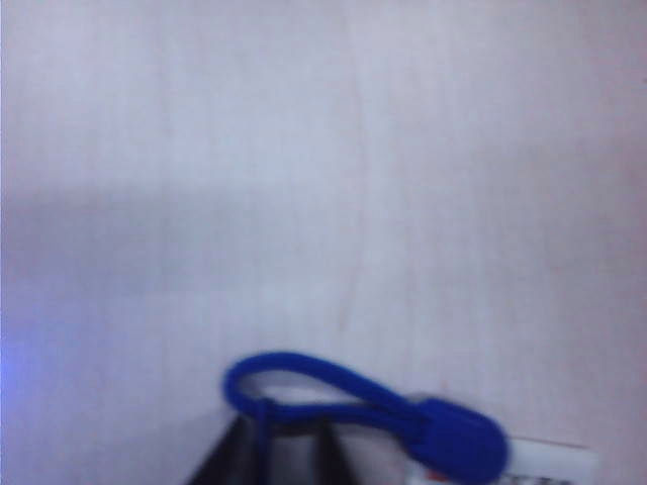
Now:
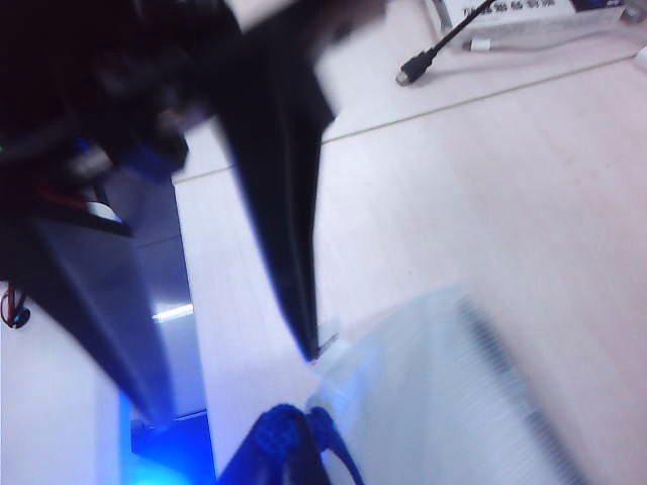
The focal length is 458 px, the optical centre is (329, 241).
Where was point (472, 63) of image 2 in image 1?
out of view
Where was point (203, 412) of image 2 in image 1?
out of view
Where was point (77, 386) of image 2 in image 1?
out of view
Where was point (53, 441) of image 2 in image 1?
out of view
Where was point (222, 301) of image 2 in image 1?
[46, 47]
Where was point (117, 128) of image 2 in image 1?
moved
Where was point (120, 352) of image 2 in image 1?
moved
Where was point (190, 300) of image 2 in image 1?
out of view
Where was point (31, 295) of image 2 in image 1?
moved
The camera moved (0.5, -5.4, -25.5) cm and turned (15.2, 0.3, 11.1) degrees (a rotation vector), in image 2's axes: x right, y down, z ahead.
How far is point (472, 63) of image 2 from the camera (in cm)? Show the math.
In image 1: out of view, so can't triangulate
Depth by eye ≈ 49.5 cm
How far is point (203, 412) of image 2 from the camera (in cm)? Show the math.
In image 1: out of view, so can't triangulate
Depth by eye ≈ 34.9 cm
